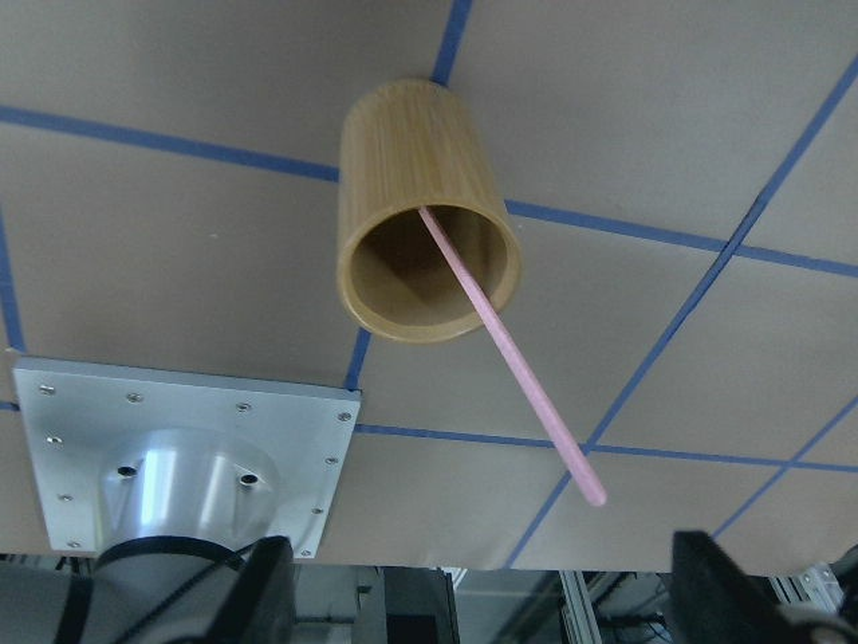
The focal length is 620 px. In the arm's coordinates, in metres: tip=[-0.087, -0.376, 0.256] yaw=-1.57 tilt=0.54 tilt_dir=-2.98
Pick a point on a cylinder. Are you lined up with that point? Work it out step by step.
Cylinder: at (412, 154)
Where the gripper would land: (417, 215)
Gap right in the picture ≈ -0.003 m
Gap up in the picture ≈ 0.036 m
Picture right, in the arm's axes = (cos(yaw), sin(yaw)) = (cos(-1.57), sin(-1.57)) = (0.001, -1.000)
Picture up, in the arm's axes = (-sin(yaw), cos(yaw)) = (1.000, 0.001)
Move = gap right × picture right + gap up × picture up = -0.003 × (0.001, -1.000) + 0.036 × (1.000, 0.001) = (0.036, 0.003) m
New position = tip + move = (-0.087, -0.376) + (0.036, 0.003) = (-0.051, -0.373) m
Distance to move = √(0.036² + 0.003²) = 0.036 m
Lined up (within 0.02 m)? 0.036 ≥ 0.02, so no
